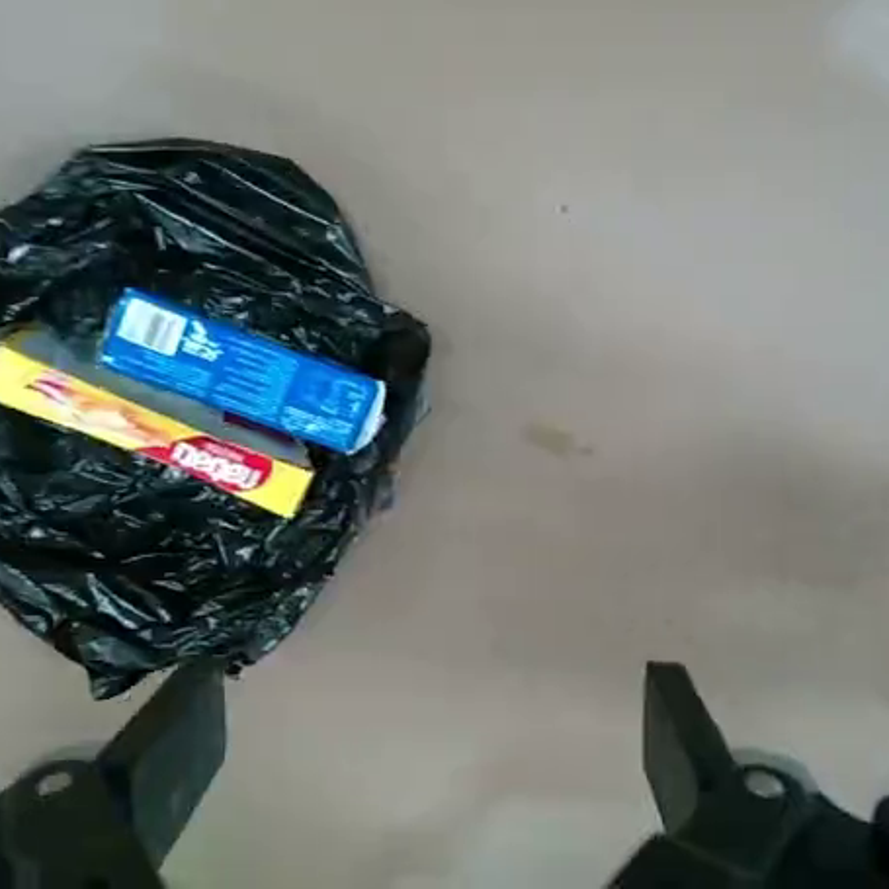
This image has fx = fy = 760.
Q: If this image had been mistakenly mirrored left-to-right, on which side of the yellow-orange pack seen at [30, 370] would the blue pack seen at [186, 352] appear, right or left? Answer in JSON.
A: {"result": "left"}
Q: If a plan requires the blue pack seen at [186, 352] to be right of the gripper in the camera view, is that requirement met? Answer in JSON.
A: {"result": "no"}
